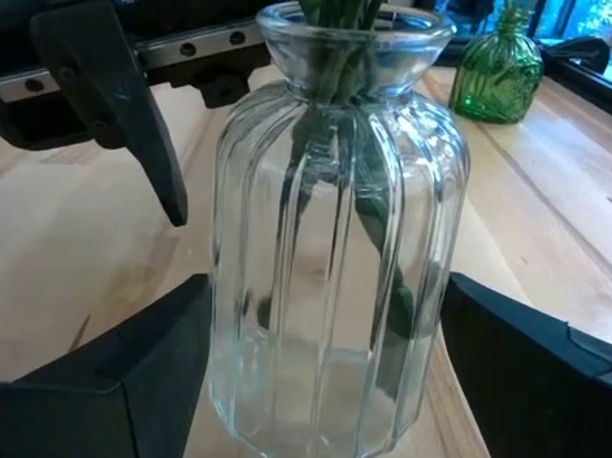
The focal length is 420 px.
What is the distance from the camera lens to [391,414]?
10.1 centimetres

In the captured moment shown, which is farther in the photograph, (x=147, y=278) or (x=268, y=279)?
(x=147, y=278)

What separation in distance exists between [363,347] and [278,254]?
28mm

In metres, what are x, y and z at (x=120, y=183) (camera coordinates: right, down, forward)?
(-0.104, -0.025, 0.233)

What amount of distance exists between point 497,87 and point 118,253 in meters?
0.308

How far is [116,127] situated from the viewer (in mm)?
140

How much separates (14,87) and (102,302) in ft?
0.278

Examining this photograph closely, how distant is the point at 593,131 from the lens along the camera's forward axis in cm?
35.1

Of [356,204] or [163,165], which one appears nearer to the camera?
[356,204]

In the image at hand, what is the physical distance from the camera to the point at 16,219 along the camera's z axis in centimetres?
19.9

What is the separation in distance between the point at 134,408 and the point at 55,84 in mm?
134

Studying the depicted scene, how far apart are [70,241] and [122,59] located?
0.097m

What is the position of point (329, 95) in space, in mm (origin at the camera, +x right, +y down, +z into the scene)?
(4, -24, 76)

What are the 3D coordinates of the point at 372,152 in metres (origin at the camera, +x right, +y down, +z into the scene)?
(0.012, -0.014, 0.076)

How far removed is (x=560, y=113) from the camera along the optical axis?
1.255 ft

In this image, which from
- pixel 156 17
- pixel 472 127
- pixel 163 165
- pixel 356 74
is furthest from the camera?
pixel 472 127

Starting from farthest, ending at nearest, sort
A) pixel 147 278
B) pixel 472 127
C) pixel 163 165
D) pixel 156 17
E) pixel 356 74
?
pixel 472 127
pixel 147 278
pixel 156 17
pixel 163 165
pixel 356 74

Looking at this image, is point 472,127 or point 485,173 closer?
point 485,173

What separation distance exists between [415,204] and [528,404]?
39 mm

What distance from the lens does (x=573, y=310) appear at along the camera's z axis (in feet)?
0.581

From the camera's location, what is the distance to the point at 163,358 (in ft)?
0.231

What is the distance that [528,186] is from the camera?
0.265m

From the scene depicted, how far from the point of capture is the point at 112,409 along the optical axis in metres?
0.055
